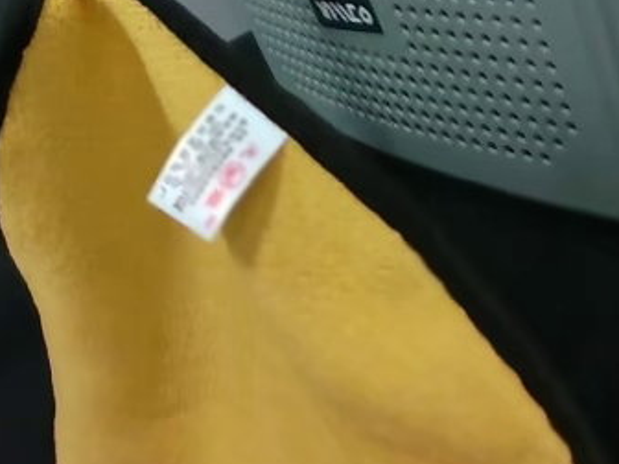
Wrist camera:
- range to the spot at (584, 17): 40.4 centimeters.
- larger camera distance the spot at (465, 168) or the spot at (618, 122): The spot at (465, 168).
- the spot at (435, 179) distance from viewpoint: 56.5 centimeters.
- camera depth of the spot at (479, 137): 51.0 centimeters.
